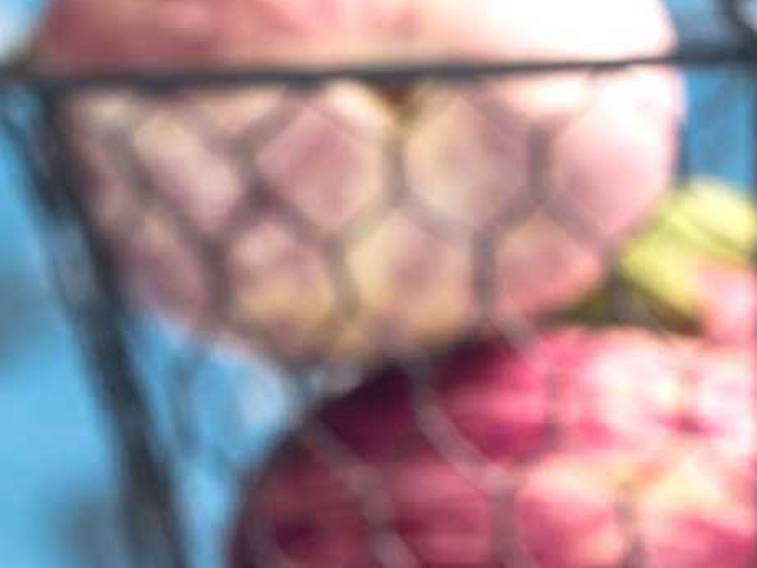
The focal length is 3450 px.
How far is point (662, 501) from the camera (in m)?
0.528
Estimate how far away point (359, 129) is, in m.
0.531
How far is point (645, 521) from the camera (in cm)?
52.6
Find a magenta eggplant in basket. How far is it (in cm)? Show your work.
Location: (367, 147)
Opposite edges: (65, 134), (675, 140)
Size in pixels = sqrt((675 - 65)^2 + (140 - 134)^2) = 610 px
Actual size ≈ 9.5 cm
Distance = focal length * actual size / size in pixels = 3450 * 9.5 / 610 = 53.7 cm
